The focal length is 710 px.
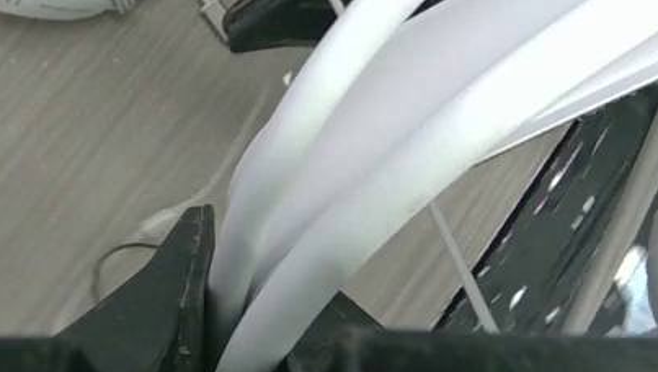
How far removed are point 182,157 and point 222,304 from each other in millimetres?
431

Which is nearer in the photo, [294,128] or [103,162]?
[294,128]

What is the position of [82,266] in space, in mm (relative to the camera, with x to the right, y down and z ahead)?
(-177, 58, 494)

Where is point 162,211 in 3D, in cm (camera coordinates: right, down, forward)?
(-12.3, 1.8, 50.8)

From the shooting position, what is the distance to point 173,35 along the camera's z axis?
53.0 centimetres

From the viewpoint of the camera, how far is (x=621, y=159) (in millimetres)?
559

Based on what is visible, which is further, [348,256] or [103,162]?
[103,162]

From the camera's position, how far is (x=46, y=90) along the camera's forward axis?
50.9cm

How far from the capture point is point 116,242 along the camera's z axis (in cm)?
50.0

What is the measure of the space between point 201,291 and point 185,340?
0.054 ft

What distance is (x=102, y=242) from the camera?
0.498 m

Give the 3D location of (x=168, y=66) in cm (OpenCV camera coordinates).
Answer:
(-12.3, -9.2, 52.5)

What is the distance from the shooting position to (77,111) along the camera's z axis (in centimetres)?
51.0

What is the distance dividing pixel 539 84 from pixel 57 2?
0.454 m

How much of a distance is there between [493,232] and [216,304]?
463 millimetres

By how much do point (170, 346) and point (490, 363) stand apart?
48 millimetres

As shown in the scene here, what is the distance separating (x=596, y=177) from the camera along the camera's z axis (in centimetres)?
55.4

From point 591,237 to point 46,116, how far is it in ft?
1.357

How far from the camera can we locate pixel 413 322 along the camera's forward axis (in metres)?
0.521

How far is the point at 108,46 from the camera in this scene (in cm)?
52.1
